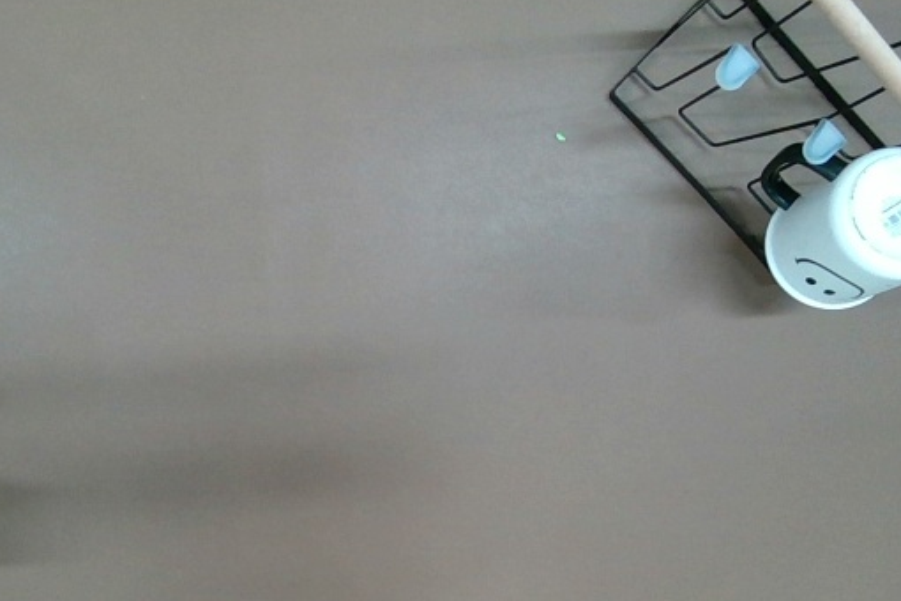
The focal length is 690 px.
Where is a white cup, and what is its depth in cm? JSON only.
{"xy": [873, 230], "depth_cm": 43.0}
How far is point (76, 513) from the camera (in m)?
0.635
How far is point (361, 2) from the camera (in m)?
0.552
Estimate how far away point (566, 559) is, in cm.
63.5
